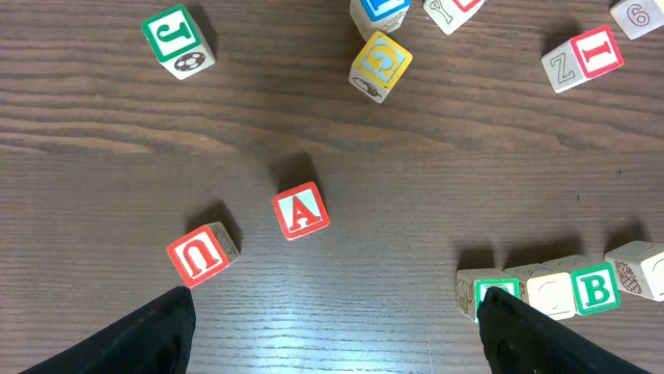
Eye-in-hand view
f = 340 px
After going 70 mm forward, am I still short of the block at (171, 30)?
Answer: Yes.
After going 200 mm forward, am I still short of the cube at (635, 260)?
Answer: No.
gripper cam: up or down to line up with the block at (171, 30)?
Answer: up
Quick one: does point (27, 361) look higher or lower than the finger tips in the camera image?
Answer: Lower.
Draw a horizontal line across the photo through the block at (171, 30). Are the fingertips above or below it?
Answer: Below.
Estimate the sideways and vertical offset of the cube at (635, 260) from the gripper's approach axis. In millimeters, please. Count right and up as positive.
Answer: [+209, -75]
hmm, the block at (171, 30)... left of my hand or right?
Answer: left
